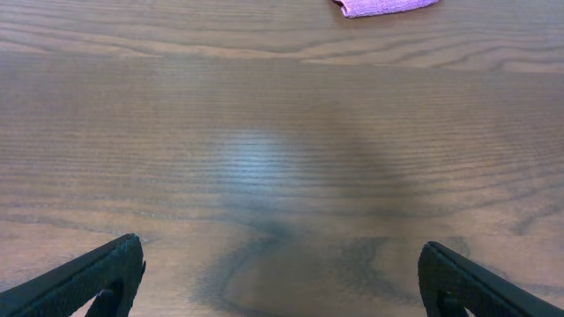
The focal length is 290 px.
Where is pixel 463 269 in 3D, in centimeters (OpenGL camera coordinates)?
(4.8, -2.9, -7.4)

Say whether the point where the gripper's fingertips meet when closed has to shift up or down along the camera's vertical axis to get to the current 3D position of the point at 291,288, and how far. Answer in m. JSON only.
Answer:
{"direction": "down", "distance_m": 0.048}

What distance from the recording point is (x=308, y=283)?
0.182 meters

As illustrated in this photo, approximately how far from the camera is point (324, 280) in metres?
0.183

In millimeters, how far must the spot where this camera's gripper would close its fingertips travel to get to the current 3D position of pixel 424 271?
48

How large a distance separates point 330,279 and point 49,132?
9.57 inches

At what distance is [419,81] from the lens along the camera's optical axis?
290mm

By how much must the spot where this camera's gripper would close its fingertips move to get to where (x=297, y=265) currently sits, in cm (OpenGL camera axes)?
(1.2, -3.6, -9.2)

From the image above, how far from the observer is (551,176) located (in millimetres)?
238

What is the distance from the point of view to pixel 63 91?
0.252 meters

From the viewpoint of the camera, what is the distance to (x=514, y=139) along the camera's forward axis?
25.7 centimetres

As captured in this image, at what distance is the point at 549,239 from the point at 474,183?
6.0cm

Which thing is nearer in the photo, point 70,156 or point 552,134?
point 70,156

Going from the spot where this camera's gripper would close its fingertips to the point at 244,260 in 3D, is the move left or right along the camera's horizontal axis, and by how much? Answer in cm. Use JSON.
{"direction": "left", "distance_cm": 2.3}

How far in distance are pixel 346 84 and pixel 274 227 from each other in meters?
0.160

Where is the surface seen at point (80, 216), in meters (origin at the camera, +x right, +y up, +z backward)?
(-0.136, -0.040, -0.194)

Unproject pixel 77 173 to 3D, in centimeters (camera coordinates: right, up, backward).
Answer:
(-15.0, -1.2, -21.1)

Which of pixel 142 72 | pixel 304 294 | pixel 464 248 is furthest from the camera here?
pixel 142 72

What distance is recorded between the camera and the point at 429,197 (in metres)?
0.220

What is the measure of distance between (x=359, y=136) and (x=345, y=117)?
0.88 inches

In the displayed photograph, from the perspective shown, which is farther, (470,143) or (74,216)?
(470,143)

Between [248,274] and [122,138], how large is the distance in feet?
0.484

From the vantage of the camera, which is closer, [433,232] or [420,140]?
[433,232]

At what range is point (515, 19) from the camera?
36.5 cm

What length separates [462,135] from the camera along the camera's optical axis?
25.6 centimetres

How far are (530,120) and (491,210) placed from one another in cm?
12.2

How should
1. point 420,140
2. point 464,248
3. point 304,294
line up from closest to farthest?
1. point 304,294
2. point 464,248
3. point 420,140
